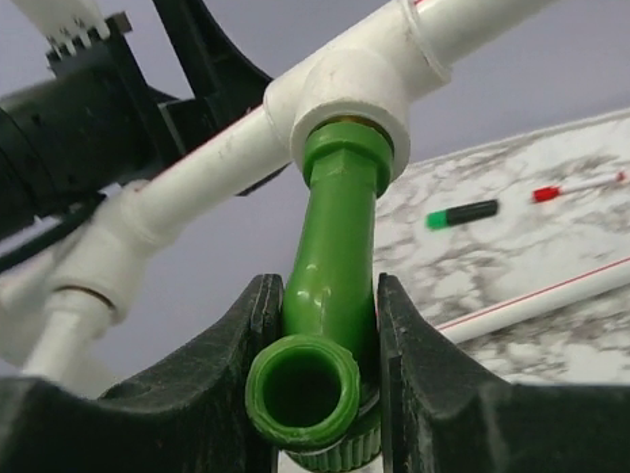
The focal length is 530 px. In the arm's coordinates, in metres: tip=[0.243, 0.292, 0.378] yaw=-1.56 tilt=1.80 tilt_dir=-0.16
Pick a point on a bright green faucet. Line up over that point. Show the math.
Bright green faucet: pixel (328, 300)
Where the gripper would land: below the picture
Gap right in the picture ≈ 0.012 m
Gap up in the picture ≈ -0.025 m, ignoring height (the point only appears above the landing spot because of the viewpoint)
Picture right, in the arm's axes = (cos(yaw), sin(yaw)) = (cos(-1.56), sin(-1.56)) = (0.011, -1.000)
Picture up, in the arm's axes = (-sin(yaw), cos(yaw)) = (1.000, 0.011)
Move = gap right × picture right + gap up × picture up = 0.012 × (0.011, -1.000) + (-0.025) × (1.000, 0.011) = (-0.025, -0.012) m
Goal = tip + move = (0.243, 0.292) + (-0.025, -0.012) = (0.218, 0.280) m
Distance to move = √((-0.025)² + (-0.012)²) = 0.028 m
Lined up before the move (within 0.02 m)? 0.028 ≥ 0.02, so no
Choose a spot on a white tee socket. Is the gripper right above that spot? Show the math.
White tee socket: pixel (348, 95)
Where the gripper would land: below the picture
Gap right in the picture ≈ 0.030 m
Gap up in the picture ≈ 0.035 m
Picture right, in the arm's axes = (cos(yaw), sin(yaw)) = (cos(-1.56), sin(-1.56)) = (0.011, -1.000)
Picture up, in the arm's axes = (-sin(yaw), cos(yaw)) = (1.000, 0.011)
Move = gap right × picture right + gap up × picture up = 0.030 × (0.011, -1.000) + 0.035 × (1.000, 0.011) = (0.035, -0.030) m
Goal = tip + move = (0.243, 0.292) + (0.035, -0.030) = (0.278, 0.262) m
Distance to move = √(0.035² + (-0.030)²) = 0.046 m
Lined up (within 0.02 m)? 0.046 ≥ 0.02, so no
